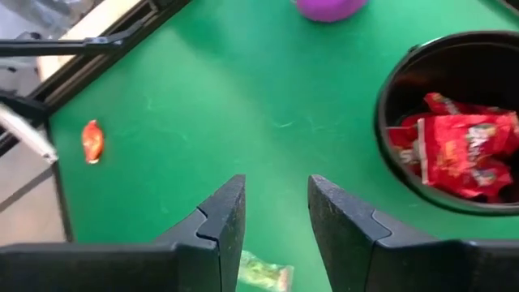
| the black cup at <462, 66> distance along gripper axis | 16.5 cm |
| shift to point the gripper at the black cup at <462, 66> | 18.3 cm right; 3.8 cm up |
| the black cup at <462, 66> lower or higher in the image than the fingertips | higher |
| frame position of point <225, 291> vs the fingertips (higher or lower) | lower |
